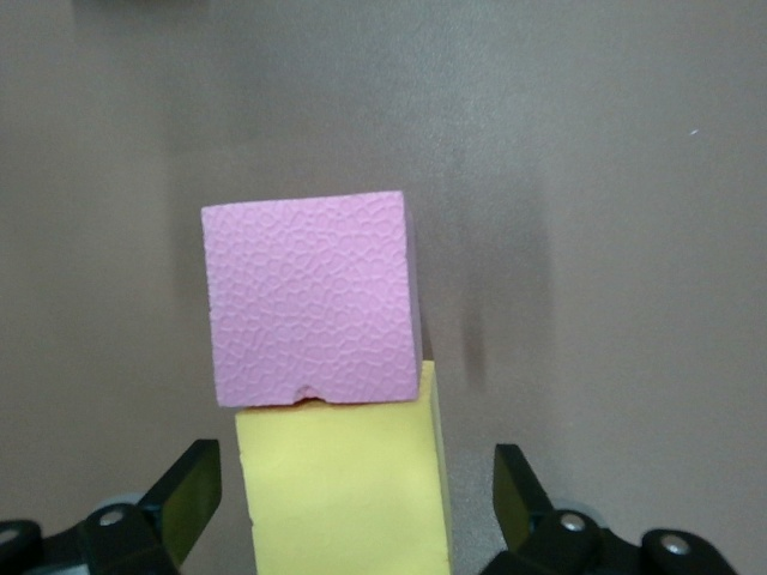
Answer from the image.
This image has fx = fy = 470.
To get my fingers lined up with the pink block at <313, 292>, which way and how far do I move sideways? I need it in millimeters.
Roughly 11 mm to the left.
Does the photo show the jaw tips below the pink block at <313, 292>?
Yes.
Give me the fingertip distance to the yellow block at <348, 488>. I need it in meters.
The gap is 0.03 m.
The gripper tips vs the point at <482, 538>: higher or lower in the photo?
The gripper tips are higher in the photo.
